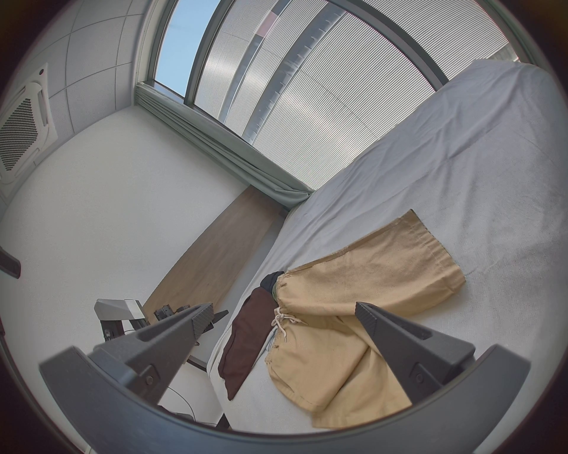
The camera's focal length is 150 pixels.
1. please estimate depth for the spot at pixel column 207, row 178
(in mm)
Roughly 1276 millimeters
2. please estimate depth for the spot at pixel column 159, row 256
(in mm)
Roughly 839 millimeters
3. please estimate depth for the spot at pixel column 414, row 157
(in mm)
Roughly 392 millimeters
4. please estimate depth for the spot at pixel column 177, row 302
(in mm)
Roughly 770 millimeters
5. please estimate depth for the spot at pixel column 348, row 343
(in mm)
Roughly 224 millimeters
6. please estimate depth for the spot at pixel column 251, row 231
(in mm)
Roughly 1254 millimeters
7. I need the actual distance from the spot at pixel column 348, row 343 to the spot at pixel column 251, row 231, not the on-screen one. (in mm)
Roughly 1113 millimeters
